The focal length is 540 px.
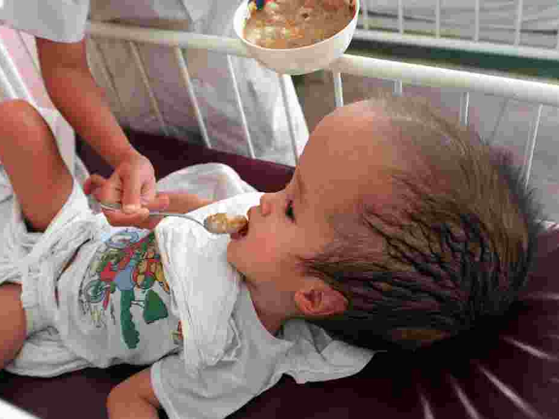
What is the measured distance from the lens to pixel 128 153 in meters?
1.01

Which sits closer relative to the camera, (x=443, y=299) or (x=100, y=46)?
(x=443, y=299)

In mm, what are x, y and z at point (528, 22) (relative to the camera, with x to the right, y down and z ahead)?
(771, -580, 1655)

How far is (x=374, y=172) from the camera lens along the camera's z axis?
24.3 inches

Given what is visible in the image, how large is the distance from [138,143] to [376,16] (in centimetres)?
104

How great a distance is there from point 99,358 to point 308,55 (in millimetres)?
581

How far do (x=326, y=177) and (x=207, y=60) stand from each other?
60cm

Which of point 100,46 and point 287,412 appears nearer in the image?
point 287,412

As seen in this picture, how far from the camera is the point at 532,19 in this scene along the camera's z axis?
64.8 inches

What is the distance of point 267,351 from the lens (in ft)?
2.62

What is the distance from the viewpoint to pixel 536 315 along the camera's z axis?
773 millimetres

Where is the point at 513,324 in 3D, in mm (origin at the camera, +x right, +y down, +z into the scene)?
(338, 167, 772)

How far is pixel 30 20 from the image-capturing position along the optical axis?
2.92 feet

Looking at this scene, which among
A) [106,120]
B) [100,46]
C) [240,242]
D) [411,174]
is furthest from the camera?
[100,46]

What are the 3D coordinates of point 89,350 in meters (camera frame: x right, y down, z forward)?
(-0.31, 0.23, 0.88)

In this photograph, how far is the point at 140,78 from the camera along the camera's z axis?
1.26 m

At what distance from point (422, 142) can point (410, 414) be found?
39 centimetres

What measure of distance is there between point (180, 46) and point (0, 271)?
1.62 feet

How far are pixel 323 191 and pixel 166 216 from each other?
356 millimetres

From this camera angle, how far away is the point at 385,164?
24.1 inches

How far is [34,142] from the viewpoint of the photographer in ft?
3.18

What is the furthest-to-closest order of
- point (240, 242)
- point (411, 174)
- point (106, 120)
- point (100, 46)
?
point (100, 46) > point (106, 120) > point (240, 242) > point (411, 174)

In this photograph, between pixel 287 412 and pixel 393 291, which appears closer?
pixel 393 291
